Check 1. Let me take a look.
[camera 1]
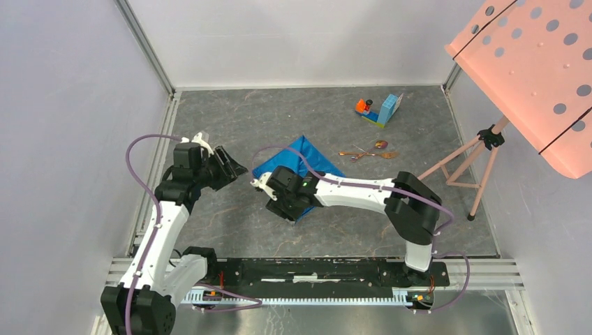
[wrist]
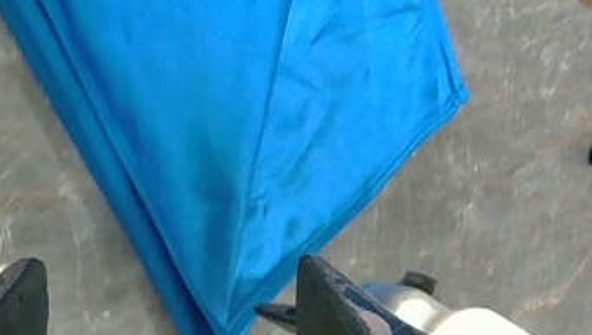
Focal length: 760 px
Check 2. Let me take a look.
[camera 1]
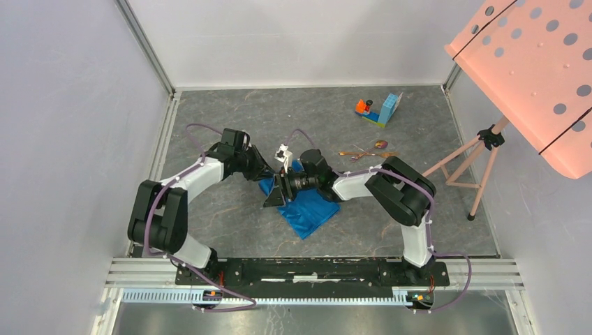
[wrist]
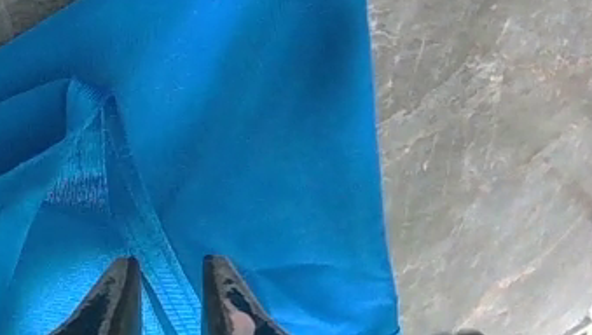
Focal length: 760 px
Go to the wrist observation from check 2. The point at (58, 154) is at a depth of 16.3 cm.
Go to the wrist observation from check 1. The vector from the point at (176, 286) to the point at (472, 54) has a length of 26.3 cm.
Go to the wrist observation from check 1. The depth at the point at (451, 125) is 49.7 cm.
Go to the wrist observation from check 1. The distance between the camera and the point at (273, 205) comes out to 38.6 cm.
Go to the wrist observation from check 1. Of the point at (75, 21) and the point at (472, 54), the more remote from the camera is the point at (472, 54).
